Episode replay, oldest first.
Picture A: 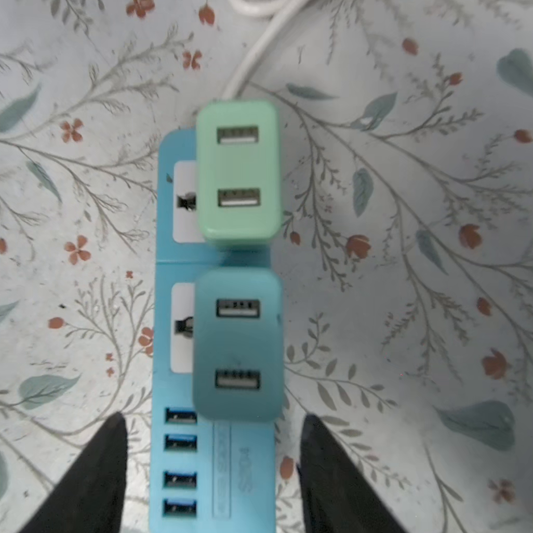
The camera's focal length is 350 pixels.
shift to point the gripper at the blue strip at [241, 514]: right 0.01 meters, then down 0.05 meters
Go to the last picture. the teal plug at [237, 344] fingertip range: 0.02 meters
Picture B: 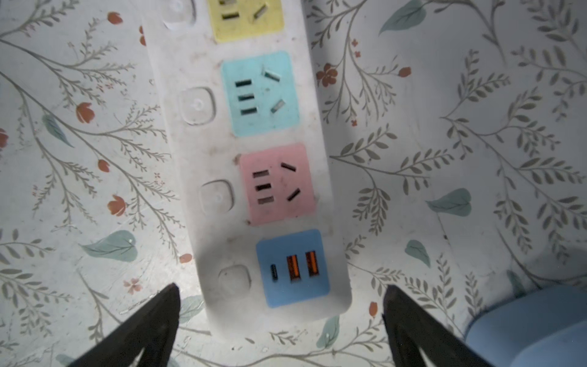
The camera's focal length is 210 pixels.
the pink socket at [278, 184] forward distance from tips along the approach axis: 0.03 meters
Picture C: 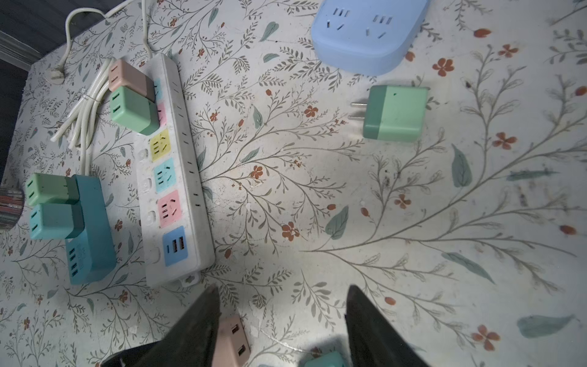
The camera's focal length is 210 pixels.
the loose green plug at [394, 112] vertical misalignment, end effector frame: up 0.06 meters
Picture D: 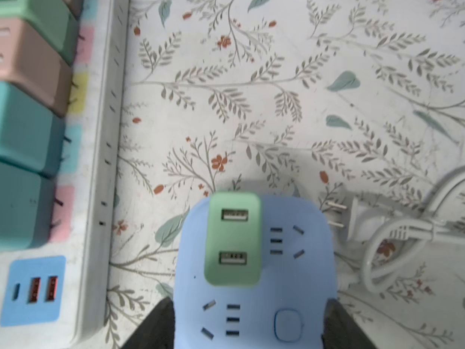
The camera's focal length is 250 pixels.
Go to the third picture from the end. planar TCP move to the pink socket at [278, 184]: left 0.00 meters, then up 0.04 meters
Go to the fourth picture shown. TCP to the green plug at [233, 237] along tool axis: 0.03 meters
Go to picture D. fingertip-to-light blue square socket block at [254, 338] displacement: right 0.00 meters, then down 0.06 meters, then forward 0.03 meters
